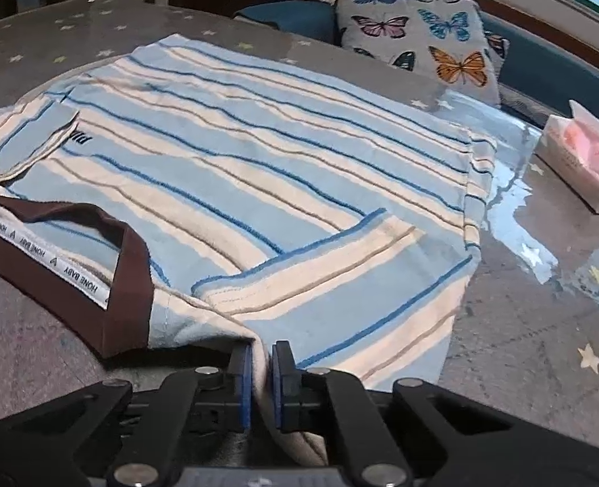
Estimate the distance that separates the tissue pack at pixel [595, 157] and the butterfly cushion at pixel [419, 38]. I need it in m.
1.199 m
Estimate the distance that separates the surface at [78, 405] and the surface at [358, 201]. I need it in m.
0.226 m
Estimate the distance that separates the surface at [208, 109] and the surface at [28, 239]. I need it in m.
0.212 m
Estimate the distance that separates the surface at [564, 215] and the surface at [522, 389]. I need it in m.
0.228 m
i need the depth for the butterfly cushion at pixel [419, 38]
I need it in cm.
136.3 cm
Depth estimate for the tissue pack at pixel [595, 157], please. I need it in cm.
36.3 cm
